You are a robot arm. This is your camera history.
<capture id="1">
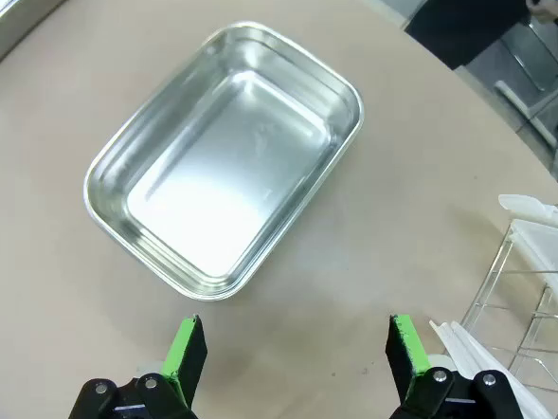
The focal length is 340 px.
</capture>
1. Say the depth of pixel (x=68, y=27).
0.277 m.
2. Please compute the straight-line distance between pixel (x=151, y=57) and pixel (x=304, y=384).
I'd say 0.311 m.
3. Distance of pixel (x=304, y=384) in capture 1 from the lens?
Its depth is about 0.243 m.
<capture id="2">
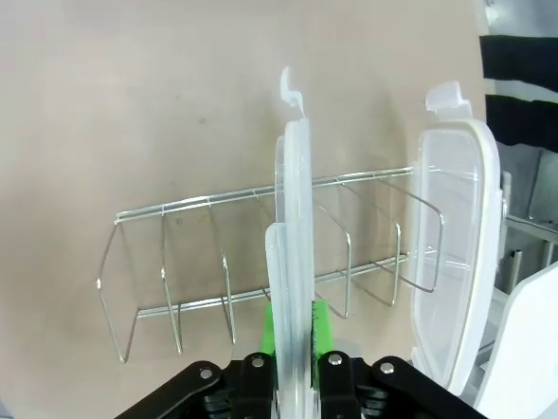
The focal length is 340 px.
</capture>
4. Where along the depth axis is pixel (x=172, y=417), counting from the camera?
About 0.084 m.
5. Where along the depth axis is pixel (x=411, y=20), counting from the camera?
Close to 0.280 m.
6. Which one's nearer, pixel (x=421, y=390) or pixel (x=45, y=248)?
Pixel (x=421, y=390), by the look of it.
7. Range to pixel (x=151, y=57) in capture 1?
The camera is 0.280 m from pixel (x=151, y=57) in capture 1.
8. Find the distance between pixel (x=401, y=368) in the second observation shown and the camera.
Somewhere near 0.100 m.
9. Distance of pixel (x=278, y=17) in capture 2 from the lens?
Depth: 0.249 m.
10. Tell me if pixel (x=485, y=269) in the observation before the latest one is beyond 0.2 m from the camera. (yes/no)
yes
